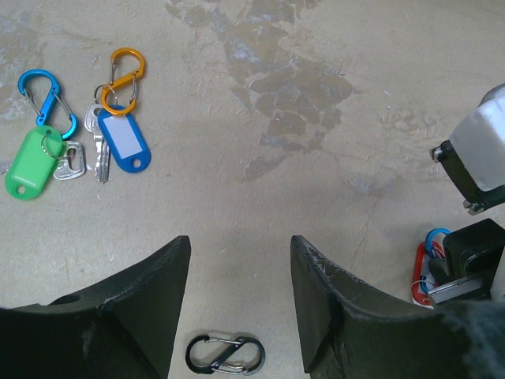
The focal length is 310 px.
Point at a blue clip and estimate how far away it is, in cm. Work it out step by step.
Position in the image: (53, 98)
Opposite edges: (36, 111), (62, 97)
Apparent size = √((62 - 36)² + (111 - 97)²) = 30 px
Physical size ≈ 1.9 cm
Depth = focal length × physical size / apparent size = 310 × 1.9 / 30 = 19.6 cm
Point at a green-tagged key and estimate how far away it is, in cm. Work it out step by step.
Position in the image: (34, 163)
Opposite edges: (16, 198), (52, 127)
Apparent size = √((52 - 16)² + (198 - 127)²) = 80 px
Physical size ≈ 4.9 cm
Depth = focal length × physical size / apparent size = 310 × 4.9 / 80 = 19.0 cm
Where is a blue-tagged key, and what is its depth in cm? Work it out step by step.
Position in the image: (121, 133)
Opposite edges: (112, 115), (140, 171)
Apparent size = √((140 - 112)² + (171 - 115)²) = 63 px
Physical size ≈ 4.2 cm
Depth = focal length × physical size / apparent size = 310 × 4.2 / 63 = 20.7 cm
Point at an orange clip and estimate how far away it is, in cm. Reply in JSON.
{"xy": [130, 78], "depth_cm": 20.9}
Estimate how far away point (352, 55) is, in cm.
25.1
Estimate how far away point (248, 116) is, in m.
0.226
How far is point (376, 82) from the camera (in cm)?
25.1
